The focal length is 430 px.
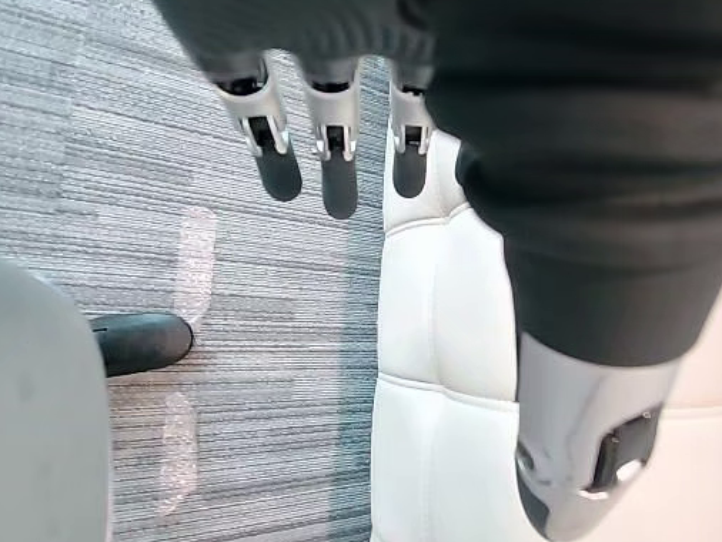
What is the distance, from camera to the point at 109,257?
1.745 feet

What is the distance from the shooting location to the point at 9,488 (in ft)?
0.47

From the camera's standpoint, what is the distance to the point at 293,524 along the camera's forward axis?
0.56 meters

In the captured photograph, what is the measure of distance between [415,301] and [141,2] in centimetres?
50.5

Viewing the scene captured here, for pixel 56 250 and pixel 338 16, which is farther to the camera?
pixel 56 250

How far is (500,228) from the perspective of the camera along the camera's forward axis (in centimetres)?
6.6

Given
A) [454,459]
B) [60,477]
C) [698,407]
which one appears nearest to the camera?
[60,477]

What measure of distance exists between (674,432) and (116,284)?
1.864ft

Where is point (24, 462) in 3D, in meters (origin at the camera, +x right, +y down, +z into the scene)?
(-0.107, 0.062, 0.148)

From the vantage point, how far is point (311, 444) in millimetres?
589

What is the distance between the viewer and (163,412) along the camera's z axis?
53.2 cm

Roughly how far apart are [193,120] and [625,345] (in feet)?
2.02

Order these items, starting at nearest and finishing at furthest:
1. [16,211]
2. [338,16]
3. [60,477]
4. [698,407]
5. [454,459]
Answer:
[338,16] < [60,477] < [698,407] < [454,459] < [16,211]

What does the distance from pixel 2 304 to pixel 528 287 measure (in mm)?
172

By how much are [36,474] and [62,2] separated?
60.1cm

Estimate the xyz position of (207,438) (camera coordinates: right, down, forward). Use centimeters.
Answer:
(-18.5, 20.5, 54.5)

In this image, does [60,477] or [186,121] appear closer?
[60,477]

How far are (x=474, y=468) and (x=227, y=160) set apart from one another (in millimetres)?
478

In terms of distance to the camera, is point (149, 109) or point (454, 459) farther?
point (149, 109)

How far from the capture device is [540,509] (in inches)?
3.90

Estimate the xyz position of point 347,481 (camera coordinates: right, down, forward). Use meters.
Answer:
(-0.018, 0.293, 0.598)

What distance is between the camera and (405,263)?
1.734ft

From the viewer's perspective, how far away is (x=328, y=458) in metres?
0.59
